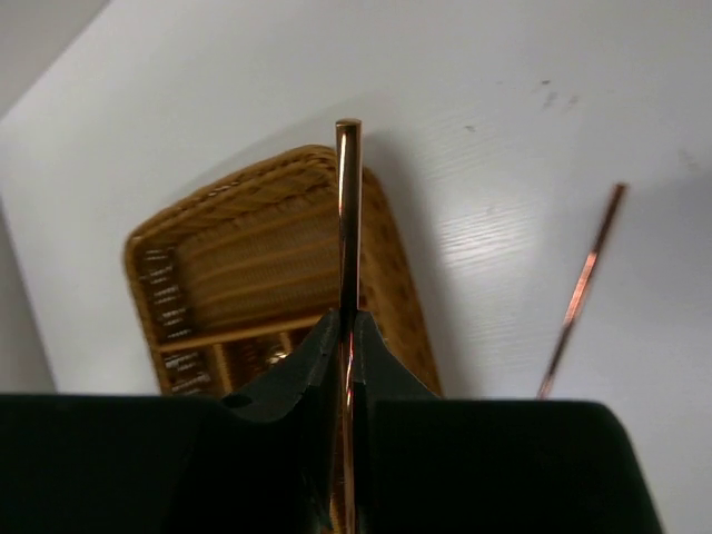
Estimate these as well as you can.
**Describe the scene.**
A dark gripper holds a thin, shiny copper-coloured stick upright in the view. Behind it, a brown wicker basket with compartments sits on a white surface. A second similar stick lies on the surface to the right.

**Judging by depth only, is the tray at x=256, y=249 nearer to the viewer than the point at x=487, y=164?**
No.

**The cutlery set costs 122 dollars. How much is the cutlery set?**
The cutlery set costs 122 dollars.

**Along the camera's depth axis, how much farther is the point at x=283, y=37 than the table at x=501, y=166 (metres)?**
0.07 m.

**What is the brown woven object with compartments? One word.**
Basket

**Which one is closer up, the point at x=546, y=392 or the point at x=592, y=82?**
The point at x=592, y=82.

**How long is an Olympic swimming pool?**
An Olympic swimming pool is 50 metres long.

